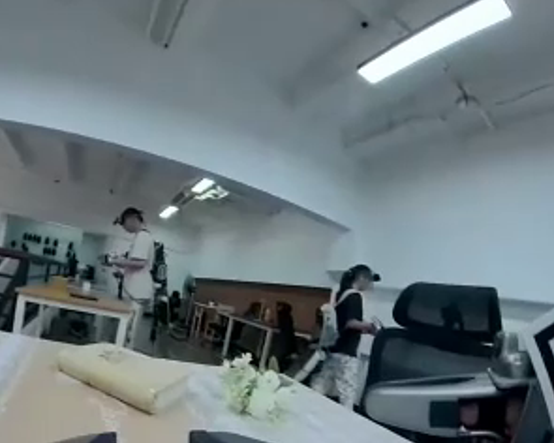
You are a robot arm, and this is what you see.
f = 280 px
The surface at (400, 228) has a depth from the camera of 360.7 cm.
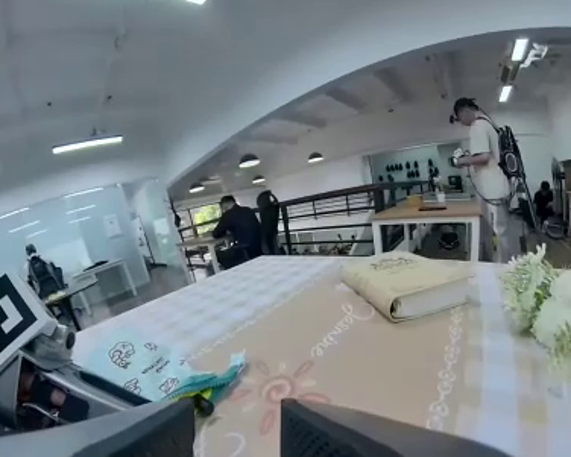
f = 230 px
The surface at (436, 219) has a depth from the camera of 154.2 cm.
